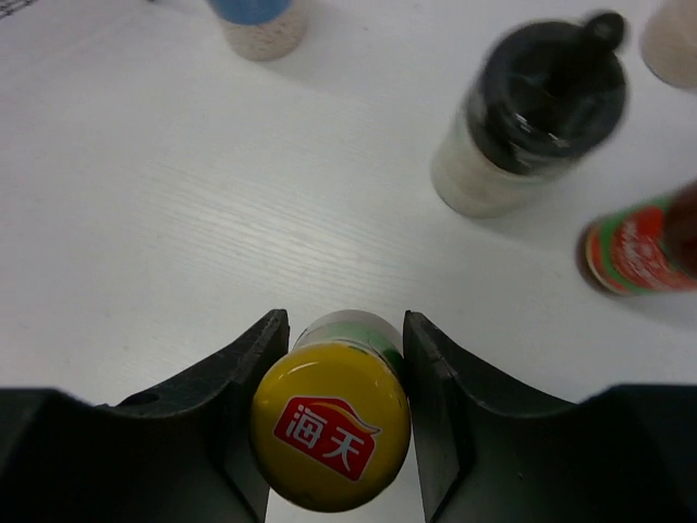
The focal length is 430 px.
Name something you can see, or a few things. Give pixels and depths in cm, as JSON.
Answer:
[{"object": "yellow-capped sauce bottle", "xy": [330, 425], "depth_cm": 8.2}, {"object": "black-capped shaker", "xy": [534, 108], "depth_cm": 17.1}]

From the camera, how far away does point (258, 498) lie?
0.103 metres

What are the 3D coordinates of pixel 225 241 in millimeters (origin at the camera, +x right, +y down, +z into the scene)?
(-77, -12, 280)

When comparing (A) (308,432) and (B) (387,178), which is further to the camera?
(B) (387,178)

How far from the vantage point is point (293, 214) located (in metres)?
0.281

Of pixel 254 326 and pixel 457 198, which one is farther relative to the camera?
pixel 457 198

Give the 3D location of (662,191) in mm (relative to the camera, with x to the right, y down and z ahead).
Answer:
(207, -45, 276)

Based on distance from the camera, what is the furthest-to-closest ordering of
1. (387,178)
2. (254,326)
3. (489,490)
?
1. (387,178)
2. (254,326)
3. (489,490)

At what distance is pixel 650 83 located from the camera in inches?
11.18

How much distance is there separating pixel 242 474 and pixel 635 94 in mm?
330

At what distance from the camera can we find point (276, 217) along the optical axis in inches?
11.05

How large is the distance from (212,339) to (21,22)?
0.871ft

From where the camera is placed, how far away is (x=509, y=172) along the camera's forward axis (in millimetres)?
192

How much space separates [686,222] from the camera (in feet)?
0.587

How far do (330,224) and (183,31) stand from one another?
17.4cm

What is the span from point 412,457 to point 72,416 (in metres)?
0.254

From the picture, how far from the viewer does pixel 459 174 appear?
9.21 inches

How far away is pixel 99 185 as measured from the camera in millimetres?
287
